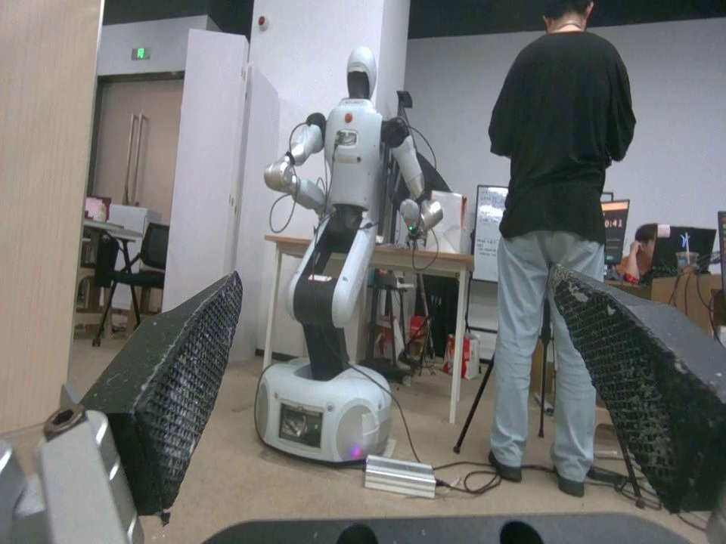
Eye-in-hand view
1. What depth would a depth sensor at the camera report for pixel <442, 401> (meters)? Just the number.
2.44
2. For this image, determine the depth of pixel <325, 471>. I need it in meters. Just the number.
1.33
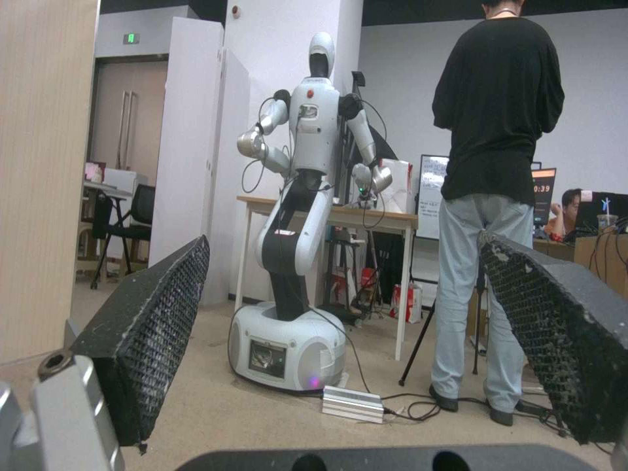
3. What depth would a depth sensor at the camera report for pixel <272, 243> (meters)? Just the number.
1.42
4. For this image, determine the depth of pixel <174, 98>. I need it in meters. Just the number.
2.53
